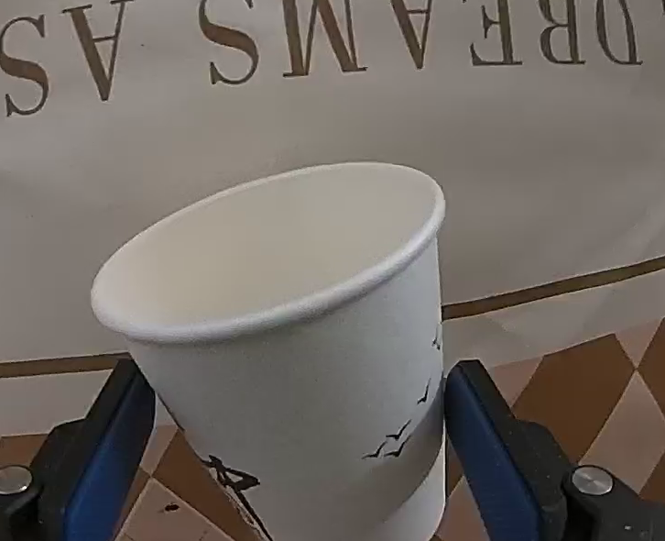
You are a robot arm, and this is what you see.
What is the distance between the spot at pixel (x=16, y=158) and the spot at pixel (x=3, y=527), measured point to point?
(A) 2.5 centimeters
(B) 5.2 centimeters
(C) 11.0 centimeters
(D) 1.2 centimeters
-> C
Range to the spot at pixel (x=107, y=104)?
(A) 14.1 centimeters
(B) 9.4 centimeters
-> A
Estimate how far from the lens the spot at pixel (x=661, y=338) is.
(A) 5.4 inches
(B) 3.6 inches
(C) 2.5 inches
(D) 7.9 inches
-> D
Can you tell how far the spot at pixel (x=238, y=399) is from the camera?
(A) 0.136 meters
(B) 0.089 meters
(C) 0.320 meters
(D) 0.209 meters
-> B
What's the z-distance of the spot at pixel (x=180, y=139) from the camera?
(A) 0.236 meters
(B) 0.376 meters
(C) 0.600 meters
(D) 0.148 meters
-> D
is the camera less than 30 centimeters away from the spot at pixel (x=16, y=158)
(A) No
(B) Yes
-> B
